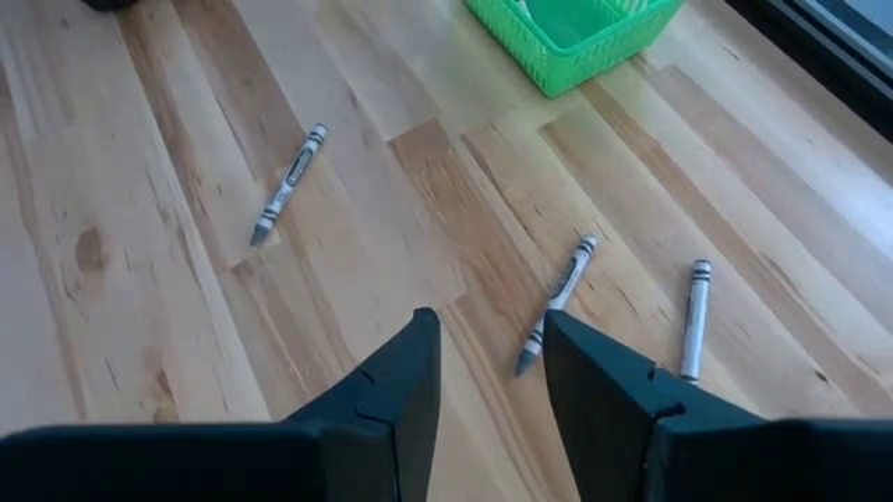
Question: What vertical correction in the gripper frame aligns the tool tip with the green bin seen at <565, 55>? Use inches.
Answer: Up by 2.7in

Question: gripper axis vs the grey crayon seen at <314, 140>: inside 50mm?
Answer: No

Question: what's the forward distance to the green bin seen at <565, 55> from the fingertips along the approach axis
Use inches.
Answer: Approx. 7.2in

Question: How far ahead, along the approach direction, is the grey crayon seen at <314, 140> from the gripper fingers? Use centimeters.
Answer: Approx. 21.4cm

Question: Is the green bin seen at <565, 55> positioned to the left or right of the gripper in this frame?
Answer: Right

